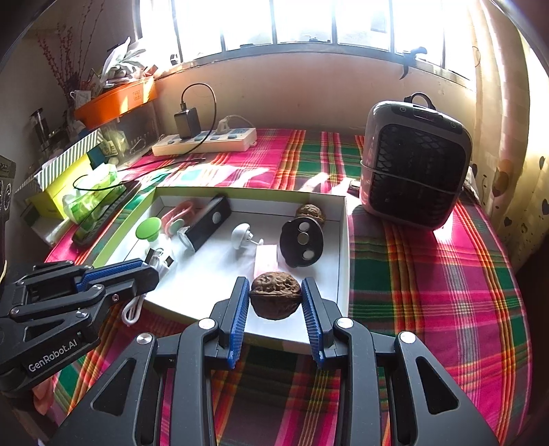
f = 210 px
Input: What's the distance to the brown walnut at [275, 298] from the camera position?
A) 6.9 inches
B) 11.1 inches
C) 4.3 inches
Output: C
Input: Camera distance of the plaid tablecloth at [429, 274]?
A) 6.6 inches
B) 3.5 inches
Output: A
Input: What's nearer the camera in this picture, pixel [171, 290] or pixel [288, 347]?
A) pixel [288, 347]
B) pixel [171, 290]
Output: A
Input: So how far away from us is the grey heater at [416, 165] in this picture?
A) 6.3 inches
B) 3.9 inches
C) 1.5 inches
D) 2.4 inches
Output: A
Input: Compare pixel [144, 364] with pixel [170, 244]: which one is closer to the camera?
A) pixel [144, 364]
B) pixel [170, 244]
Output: A
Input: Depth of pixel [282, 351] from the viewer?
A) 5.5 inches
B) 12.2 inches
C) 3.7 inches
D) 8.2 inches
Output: A
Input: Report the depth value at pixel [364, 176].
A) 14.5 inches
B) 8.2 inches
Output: B
